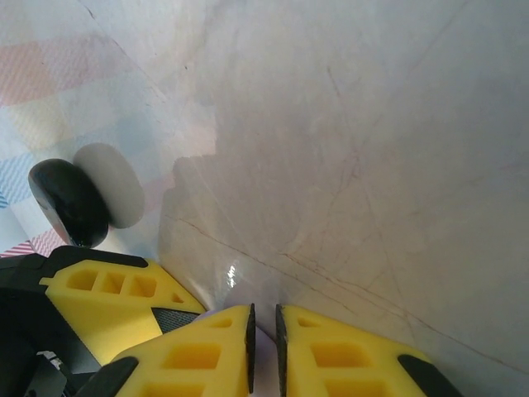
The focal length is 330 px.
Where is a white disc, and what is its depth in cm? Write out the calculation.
Pixel: (111, 186)
Endpoints: (90, 144), (137, 222)
Size in pixels = √((137 - 90)² + (222 - 144)²) = 91 px
True size ≈ 3.8 cm
Distance = focal length × true size / size in pixels = 330 × 3.8 / 91 = 13.8 cm
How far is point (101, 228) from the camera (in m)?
0.16
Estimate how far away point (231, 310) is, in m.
0.08
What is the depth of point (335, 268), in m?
0.07
